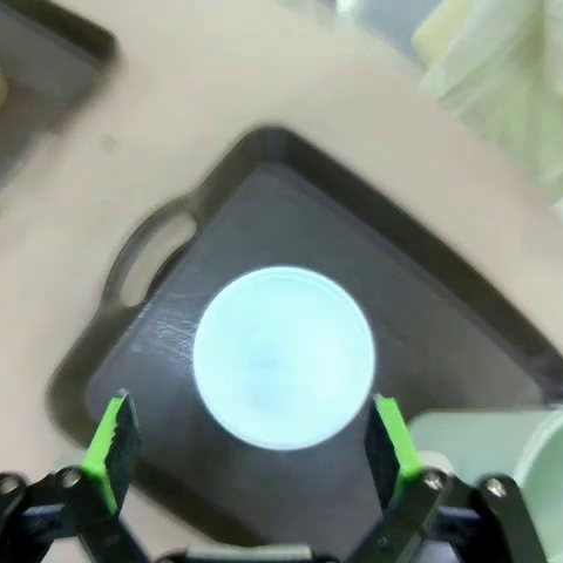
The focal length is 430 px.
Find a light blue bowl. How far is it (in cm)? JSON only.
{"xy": [282, 354], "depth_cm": 26.6}
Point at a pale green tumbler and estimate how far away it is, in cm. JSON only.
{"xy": [558, 470], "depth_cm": 19.6}
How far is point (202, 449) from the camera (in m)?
0.296
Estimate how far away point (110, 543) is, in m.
0.077
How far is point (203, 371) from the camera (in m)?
0.252
